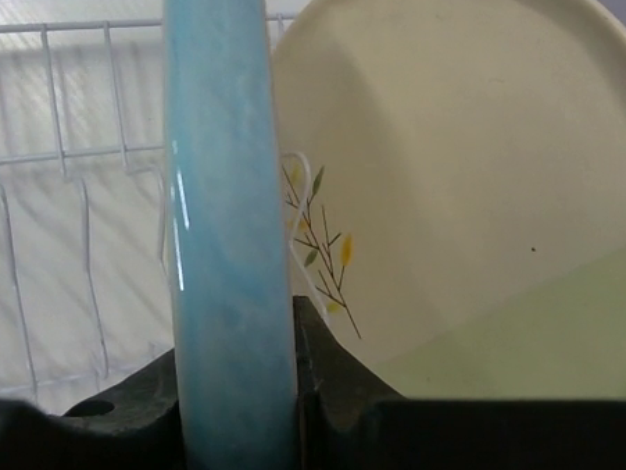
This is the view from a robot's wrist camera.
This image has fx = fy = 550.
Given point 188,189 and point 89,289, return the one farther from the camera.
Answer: point 89,289
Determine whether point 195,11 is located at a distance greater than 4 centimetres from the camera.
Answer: yep
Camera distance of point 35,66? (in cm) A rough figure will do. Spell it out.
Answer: twenty-seven centimetres
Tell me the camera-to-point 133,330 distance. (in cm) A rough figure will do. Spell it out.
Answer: twenty-nine centimetres
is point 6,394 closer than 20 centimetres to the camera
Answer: nope
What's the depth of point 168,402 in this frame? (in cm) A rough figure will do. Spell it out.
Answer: eight centimetres
